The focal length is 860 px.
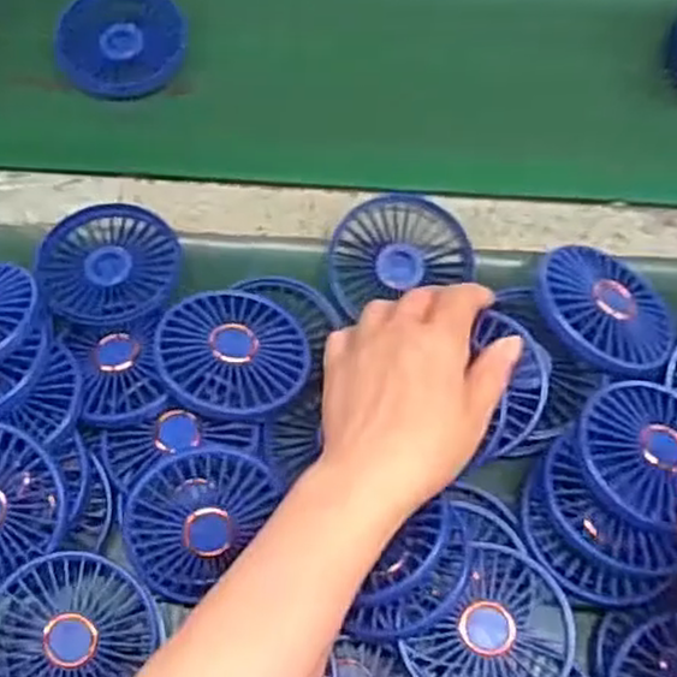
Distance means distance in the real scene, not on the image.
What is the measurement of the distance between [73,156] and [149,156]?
6.0cm

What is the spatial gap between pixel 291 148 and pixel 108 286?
10.99 inches

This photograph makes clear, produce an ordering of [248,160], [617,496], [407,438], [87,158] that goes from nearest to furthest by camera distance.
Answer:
[407,438] → [617,496] → [87,158] → [248,160]

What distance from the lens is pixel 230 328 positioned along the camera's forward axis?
47.9cm

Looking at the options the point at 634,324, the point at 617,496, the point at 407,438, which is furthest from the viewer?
the point at 634,324

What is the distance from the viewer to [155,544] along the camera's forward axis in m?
0.437

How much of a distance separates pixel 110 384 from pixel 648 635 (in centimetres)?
31.3

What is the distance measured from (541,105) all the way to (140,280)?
0.425 metres

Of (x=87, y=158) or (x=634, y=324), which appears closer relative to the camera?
(x=634, y=324)

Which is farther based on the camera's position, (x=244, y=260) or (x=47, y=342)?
(x=244, y=260)

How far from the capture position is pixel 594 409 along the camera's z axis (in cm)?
48.8

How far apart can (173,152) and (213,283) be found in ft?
0.684

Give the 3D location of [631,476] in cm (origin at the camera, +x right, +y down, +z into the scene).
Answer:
(14.7, 7.4, 47.1)

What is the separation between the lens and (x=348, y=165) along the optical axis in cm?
76.2

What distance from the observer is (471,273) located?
1.809 feet

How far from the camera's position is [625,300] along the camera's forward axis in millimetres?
527

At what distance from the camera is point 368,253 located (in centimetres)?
53.6

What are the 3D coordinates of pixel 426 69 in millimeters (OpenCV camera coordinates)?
(64, -216, 757)

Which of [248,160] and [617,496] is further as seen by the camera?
[248,160]

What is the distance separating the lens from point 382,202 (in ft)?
1.804

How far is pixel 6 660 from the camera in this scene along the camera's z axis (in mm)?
403

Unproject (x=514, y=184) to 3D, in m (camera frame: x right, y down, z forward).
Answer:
(0.144, -0.128, 0.802)

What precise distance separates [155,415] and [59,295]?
0.098 meters
